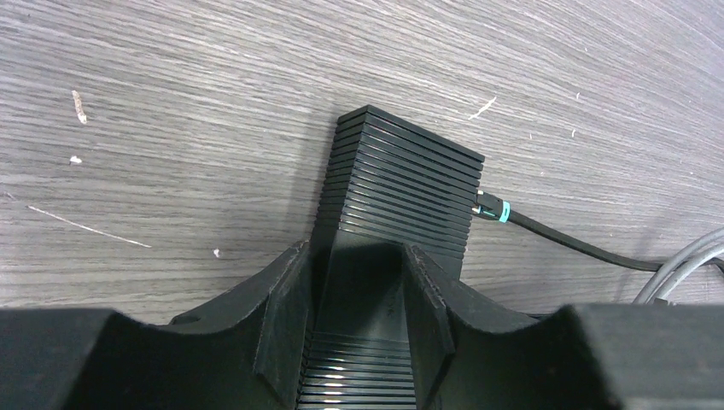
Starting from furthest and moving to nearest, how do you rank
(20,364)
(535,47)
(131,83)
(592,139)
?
1. (592,139)
2. (535,47)
3. (131,83)
4. (20,364)

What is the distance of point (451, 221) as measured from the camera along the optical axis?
6.36 inches

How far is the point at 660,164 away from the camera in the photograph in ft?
1.001

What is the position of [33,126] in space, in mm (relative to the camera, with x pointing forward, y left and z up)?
(117, 105, 26)

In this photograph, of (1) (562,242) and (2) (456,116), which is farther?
(1) (562,242)

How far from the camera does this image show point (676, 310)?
0.112ft

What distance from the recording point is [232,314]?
77mm

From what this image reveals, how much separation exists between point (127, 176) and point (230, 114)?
4.3 cm

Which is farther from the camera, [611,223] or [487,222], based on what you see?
[611,223]

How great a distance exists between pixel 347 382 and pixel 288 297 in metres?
0.060

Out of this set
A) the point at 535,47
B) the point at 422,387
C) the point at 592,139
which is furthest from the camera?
the point at 592,139

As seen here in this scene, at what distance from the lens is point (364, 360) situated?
14.1 cm

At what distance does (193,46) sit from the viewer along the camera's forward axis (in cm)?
13.9

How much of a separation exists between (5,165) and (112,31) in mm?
55

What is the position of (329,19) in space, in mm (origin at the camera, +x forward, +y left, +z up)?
(165, 14, 85)

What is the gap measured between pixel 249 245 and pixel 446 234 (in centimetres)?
8.3

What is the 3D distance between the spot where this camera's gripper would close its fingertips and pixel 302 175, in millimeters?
40

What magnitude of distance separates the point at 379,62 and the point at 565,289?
18.9cm

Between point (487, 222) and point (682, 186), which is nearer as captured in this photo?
point (487, 222)

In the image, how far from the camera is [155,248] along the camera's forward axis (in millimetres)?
133

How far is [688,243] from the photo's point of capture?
0.326 metres

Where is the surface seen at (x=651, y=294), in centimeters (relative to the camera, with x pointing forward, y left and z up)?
(28.4, -22.6, -6.8)

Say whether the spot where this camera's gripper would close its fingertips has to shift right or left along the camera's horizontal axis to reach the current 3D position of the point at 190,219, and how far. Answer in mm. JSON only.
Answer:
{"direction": "left", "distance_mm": 62}

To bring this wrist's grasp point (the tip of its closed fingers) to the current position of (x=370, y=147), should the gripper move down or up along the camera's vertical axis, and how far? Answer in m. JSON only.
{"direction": "up", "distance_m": 0.041}

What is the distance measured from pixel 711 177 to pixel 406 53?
35.6cm

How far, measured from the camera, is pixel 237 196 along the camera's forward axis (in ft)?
0.479

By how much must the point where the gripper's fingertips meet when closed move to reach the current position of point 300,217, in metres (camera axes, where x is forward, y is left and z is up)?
(0.009, 0.024, 0.014)
